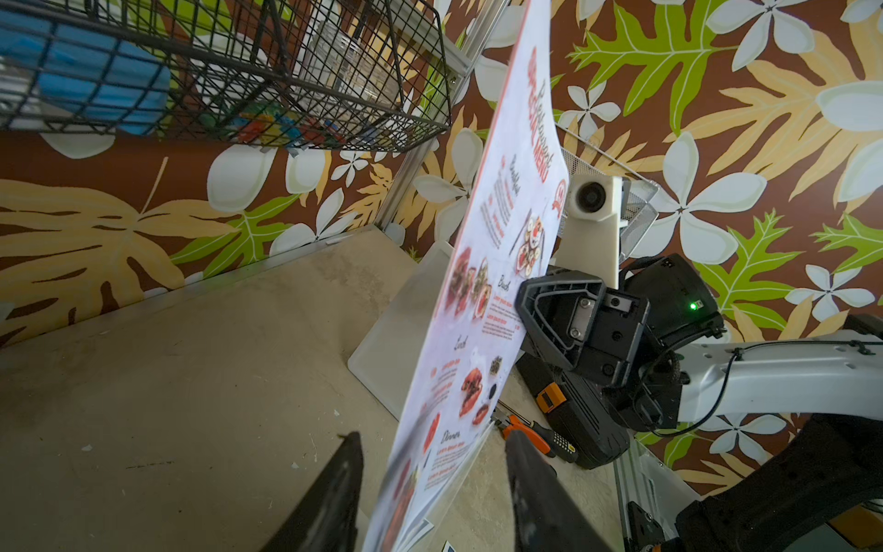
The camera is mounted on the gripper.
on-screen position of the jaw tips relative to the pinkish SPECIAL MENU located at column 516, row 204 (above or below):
below
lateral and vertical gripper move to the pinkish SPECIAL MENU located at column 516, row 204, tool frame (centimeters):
right 3.4 and up 5.2
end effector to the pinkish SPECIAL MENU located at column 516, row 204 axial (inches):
2.9
